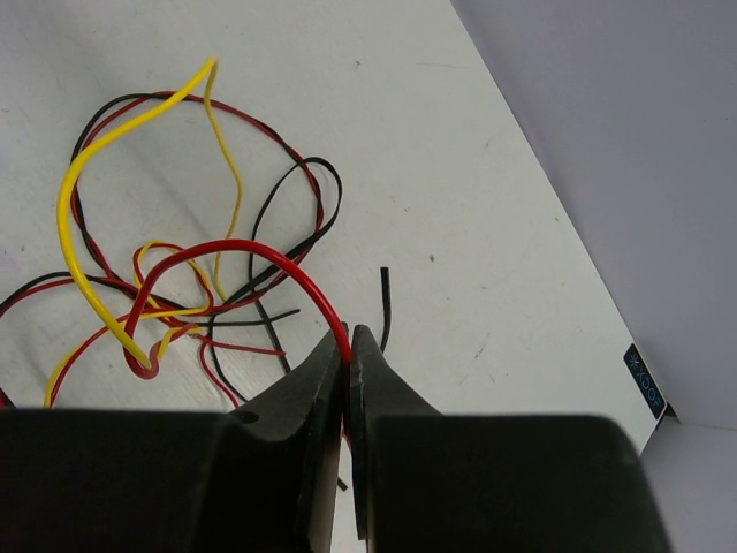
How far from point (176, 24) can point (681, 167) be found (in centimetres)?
49.6

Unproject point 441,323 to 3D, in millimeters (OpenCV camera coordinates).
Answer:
(74, 40, 458)

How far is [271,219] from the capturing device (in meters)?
0.384

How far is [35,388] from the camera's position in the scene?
292mm

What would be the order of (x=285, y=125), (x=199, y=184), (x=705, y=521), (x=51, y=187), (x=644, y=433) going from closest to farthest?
(x=51, y=187)
(x=199, y=184)
(x=285, y=125)
(x=705, y=521)
(x=644, y=433)

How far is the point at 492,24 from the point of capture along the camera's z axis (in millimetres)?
514

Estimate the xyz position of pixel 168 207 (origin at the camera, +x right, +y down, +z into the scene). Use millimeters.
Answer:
(-154, -58, 345)

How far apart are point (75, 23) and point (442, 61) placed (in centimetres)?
35.0

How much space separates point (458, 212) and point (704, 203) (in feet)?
0.826

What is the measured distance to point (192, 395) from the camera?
338 millimetres

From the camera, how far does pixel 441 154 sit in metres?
0.484

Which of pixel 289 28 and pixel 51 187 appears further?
pixel 289 28

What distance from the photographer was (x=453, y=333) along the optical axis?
18.24 inches

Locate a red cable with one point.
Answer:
(230, 248)

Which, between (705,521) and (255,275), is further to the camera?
(705,521)

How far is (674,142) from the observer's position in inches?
17.70

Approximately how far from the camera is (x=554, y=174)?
0.565 metres

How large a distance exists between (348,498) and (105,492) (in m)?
0.036
